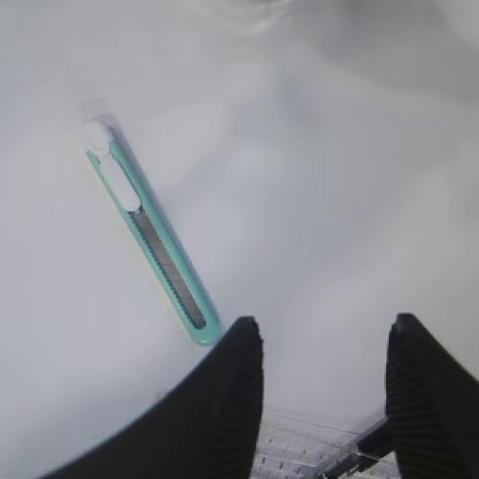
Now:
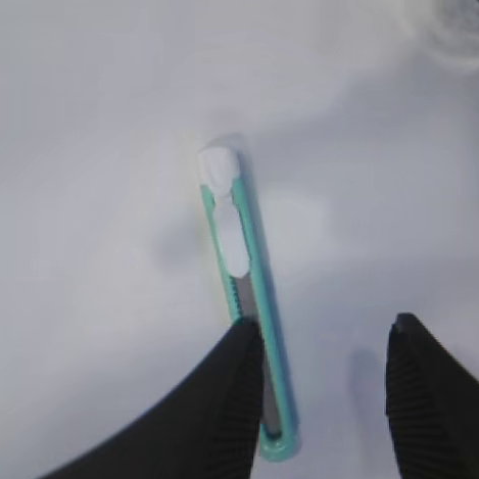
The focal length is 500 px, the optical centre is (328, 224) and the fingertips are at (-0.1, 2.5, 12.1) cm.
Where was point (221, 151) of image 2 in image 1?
[93, 124]
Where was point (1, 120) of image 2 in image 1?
out of view
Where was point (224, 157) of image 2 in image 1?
[97, 128]
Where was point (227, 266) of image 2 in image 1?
[123, 205]
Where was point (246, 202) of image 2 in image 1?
[124, 157]
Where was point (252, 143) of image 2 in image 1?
[118, 116]
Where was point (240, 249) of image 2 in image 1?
[129, 191]
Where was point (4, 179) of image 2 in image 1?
out of view
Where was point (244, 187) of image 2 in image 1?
[120, 147]
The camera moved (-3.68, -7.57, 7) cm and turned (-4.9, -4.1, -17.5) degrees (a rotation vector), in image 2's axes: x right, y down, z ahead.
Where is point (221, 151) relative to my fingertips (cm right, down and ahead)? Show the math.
Match in image 1: (93, 124)
Lens distortion: small
Corrected for the turn = (93, 124) rotated by (4.9, 4.1, 17.5) degrees = (176, 22)
Disparity in y = 22 − 151 = -129 px
Pixels from centre = 22 − 224 = -202 px
Depth = (focal length × move down − pixels from centre × move ahead) / disparity = (500 × (-7.57) − (-202) × 7) / (-129) = (-3785 − (-1414)) / (-129) = -2371 / (-129) = 18.4 cm
Right of the camera = (x − centre x) × depth / focal length = (221 − 328) × 18.4 / 500 = -3.9 cm
Down from the camera = (y − centre y) × depth / focal length = (151 − 224) × 18.4 / 500 = -2.7 cm
Offset = (right, down, depth) − fingertips = (-3.9, -2.7, 18.4) − (-0.1, 2.5, 12.1) = (-3.8, -5.2, 6.3) cm
Between the fingers? no
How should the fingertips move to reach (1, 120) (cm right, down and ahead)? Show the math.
Match in image 1: out of view, so can't triangulate
Depth ≈ 18.8 cm
Right of the camera = (x − centre x) × depth / focal length = (1 − 328) × 18.8 / 500 = -12.3 cm
Down from the camera = (y − centre y) × depth / focal length = (120 − 224) × 18.8 / 500 = -3.9 cm
Offset = (right, down, depth) − fingertips = (-12.3, -3.9, 18.8) − (-0.1, 2.5, 12.1) = (-12.2, -6.4, 6.7) cm
Between the fingers? no
